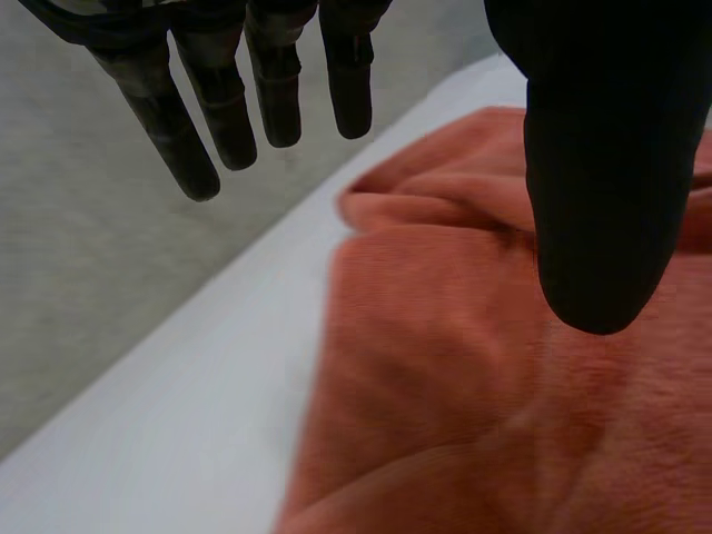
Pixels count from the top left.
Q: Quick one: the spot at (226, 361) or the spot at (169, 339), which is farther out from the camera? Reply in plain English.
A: Of the spot at (169, 339) and the spot at (226, 361), the camera is farther from the spot at (169, 339).
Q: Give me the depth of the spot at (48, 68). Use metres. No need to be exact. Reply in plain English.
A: The distance from the camera to the spot at (48, 68) is 0.55 m.
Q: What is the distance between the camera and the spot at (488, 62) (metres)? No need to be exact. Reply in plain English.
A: The spot at (488, 62) sits 0.83 m from the camera.
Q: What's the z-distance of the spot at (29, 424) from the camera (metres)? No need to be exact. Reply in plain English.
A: The camera depth at the spot at (29, 424) is 0.56 m.
